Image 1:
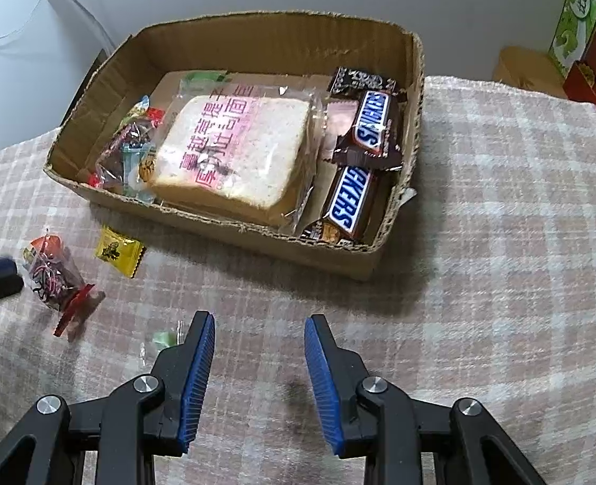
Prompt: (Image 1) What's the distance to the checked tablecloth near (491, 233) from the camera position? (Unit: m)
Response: Approx. 0.188 m

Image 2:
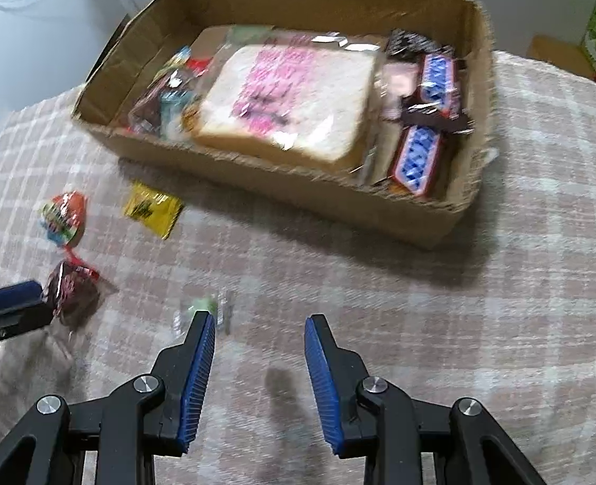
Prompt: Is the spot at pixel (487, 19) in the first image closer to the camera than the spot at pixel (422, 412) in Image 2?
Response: No

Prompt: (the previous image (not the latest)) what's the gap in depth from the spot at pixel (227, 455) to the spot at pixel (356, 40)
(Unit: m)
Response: Approx. 0.041 m

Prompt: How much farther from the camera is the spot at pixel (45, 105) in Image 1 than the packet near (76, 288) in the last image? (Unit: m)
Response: 0.279 m

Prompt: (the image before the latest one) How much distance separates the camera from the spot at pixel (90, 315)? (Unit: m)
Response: Approx. 0.214 m

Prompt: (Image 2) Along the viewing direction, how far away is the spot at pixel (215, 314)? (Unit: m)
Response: Approx. 0.185 m

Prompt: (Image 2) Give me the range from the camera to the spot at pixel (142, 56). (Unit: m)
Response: Approx. 0.222 m

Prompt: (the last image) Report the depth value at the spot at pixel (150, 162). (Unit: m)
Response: Approx. 0.212 m

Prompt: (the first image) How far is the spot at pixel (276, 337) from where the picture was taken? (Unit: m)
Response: Approx. 0.190 m

